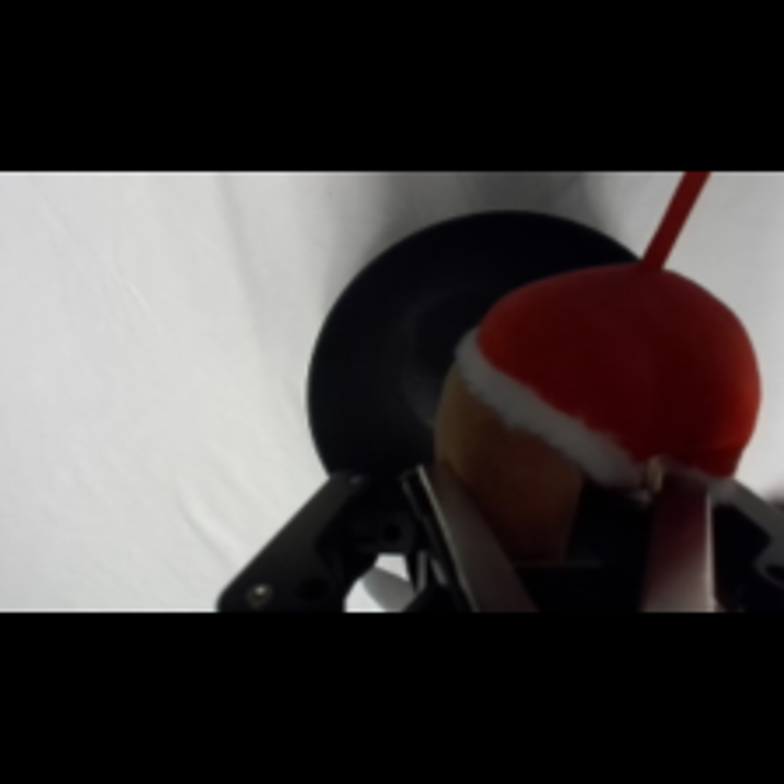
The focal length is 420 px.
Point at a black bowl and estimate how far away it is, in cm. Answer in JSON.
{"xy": [383, 362], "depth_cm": 24.3}
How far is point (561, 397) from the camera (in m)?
0.111
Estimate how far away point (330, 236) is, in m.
0.238
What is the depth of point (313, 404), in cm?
20.4
